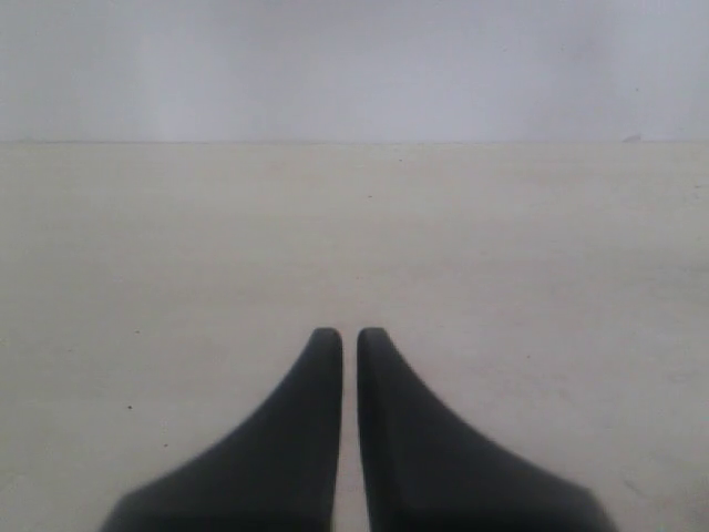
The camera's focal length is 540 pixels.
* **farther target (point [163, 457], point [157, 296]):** point [157, 296]
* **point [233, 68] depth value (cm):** 64.3
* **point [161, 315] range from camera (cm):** 40.8
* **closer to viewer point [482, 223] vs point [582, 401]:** point [582, 401]
